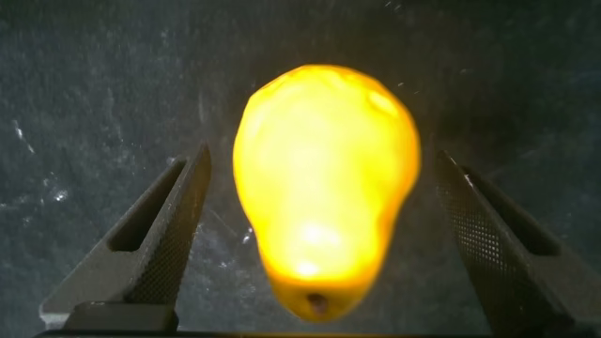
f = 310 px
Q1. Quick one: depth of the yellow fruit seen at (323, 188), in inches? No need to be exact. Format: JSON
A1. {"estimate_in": 3}

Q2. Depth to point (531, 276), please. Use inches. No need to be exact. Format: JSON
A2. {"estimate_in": 3}

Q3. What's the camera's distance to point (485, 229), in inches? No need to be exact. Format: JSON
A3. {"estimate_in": 4}

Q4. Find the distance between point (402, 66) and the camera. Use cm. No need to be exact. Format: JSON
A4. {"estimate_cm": 12}

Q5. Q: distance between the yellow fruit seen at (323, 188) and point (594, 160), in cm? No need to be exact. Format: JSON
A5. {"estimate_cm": 13}

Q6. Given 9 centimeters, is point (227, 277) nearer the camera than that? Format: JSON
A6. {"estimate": false}

